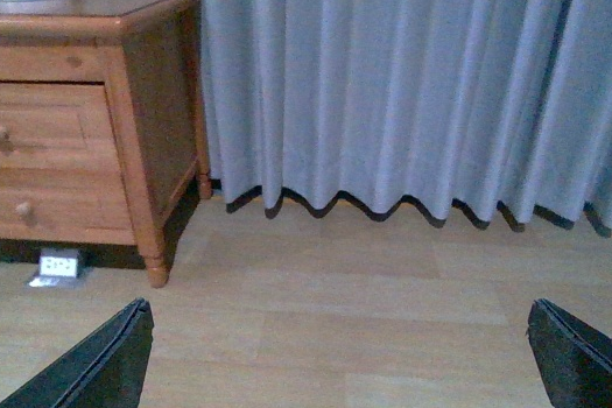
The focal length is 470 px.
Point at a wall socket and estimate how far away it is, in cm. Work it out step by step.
Pixel: (60, 262)
Edge pixels: (40, 262), (81, 264)
Size in pixels = √((81 - 40)² + (264 - 262)²) = 41 px
Real size ≈ 8.6 cm
Depth = focal length · real size / size in pixels = 470 · 8.6 / 41 = 98.6 cm
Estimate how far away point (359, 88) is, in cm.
102.3
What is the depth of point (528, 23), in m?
0.867
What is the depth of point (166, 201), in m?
0.882
